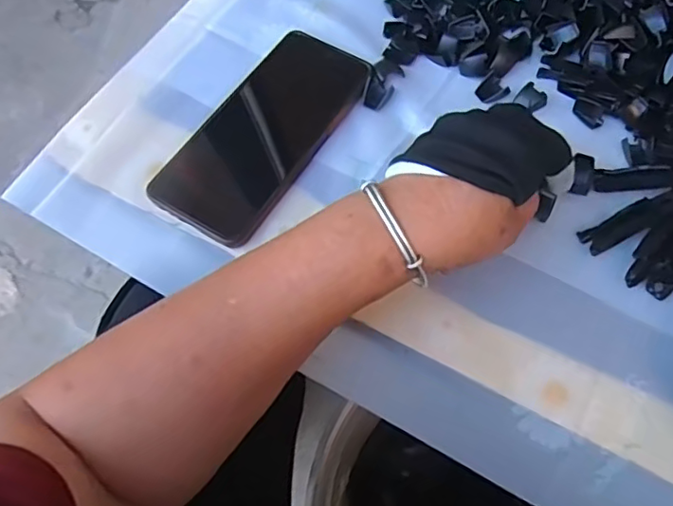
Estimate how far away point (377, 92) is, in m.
0.420
